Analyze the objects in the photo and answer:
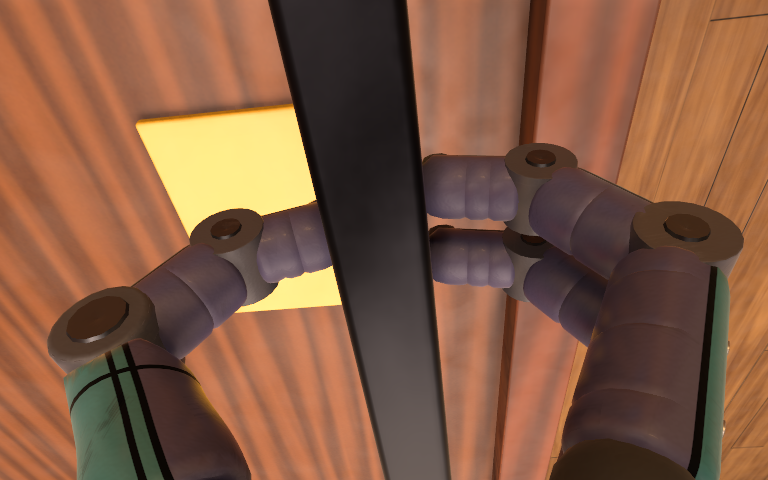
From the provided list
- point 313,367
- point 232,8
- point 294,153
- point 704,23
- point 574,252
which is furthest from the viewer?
point 704,23

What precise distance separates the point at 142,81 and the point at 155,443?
0.663 feet

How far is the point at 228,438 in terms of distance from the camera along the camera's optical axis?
5.3 cm

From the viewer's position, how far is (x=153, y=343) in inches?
2.57

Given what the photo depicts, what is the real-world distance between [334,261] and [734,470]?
9.260ft

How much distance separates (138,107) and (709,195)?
1.345 metres

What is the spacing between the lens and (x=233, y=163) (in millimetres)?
229

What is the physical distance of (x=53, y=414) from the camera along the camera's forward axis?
385 millimetres

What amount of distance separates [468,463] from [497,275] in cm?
41.4

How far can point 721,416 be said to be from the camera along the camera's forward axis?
1.63 inches

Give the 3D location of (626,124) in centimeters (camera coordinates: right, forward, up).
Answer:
(9.9, 19.5, 4.7)

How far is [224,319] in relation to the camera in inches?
2.97

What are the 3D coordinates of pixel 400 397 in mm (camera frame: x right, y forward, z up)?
(3, 94, -31)

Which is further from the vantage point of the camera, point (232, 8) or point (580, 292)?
point (232, 8)

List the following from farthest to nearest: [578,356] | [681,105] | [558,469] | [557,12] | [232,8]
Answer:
1. [578,356]
2. [681,105]
3. [232,8]
4. [557,12]
5. [558,469]

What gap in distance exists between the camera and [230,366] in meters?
0.343

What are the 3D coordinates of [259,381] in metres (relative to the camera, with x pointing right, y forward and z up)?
(-0.093, 0.355, -0.105)

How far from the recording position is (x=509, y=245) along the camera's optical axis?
0.264 feet

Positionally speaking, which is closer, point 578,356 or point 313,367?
point 313,367

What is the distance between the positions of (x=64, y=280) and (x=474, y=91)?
260 millimetres

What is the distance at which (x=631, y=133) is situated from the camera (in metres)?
1.084

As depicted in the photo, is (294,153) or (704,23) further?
(704,23)
